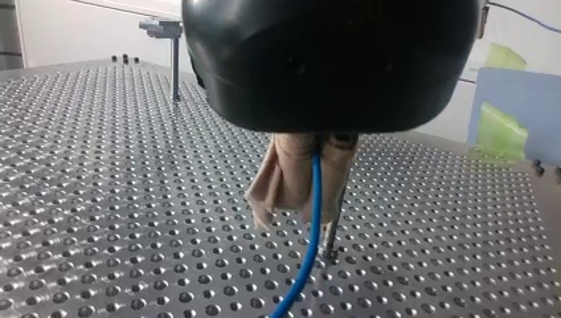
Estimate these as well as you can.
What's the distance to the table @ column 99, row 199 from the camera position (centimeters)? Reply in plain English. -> The table @ column 99, row 199 lies at roughly 34.2 cm from the camera.
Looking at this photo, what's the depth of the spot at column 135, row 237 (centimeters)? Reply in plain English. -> The camera is separated from the spot at column 135, row 237 by 30.4 cm.
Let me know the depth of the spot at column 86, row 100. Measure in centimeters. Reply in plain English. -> The estimated depth of the spot at column 86, row 100 from the camera is 56.2 cm.
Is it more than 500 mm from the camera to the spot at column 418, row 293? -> nope
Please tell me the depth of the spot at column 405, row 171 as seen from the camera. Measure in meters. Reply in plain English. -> The z-distance from the camera to the spot at column 405, row 171 is 0.485 m.
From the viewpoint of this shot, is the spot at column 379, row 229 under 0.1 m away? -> nope
